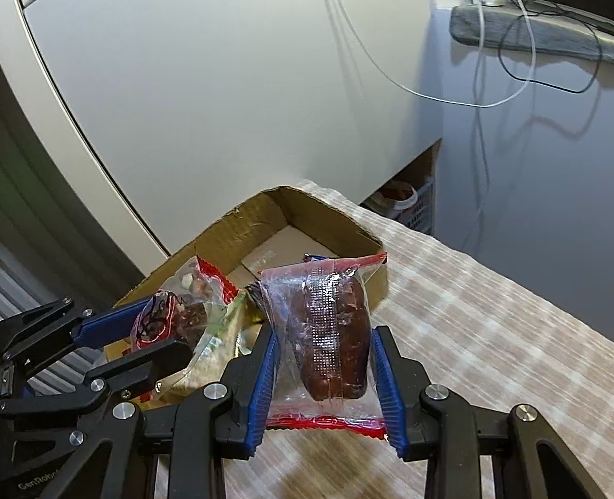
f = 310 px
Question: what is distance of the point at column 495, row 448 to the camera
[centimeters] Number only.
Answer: 5.8

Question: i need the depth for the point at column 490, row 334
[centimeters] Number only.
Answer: 22.6

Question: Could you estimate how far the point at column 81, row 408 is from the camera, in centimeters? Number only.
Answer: 8.7

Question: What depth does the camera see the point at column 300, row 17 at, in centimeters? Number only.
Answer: 32.5

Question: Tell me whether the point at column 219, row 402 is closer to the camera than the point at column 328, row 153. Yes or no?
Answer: yes

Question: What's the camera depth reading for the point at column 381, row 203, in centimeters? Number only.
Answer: 72.8

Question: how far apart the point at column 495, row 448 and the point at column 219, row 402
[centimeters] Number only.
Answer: 7.6

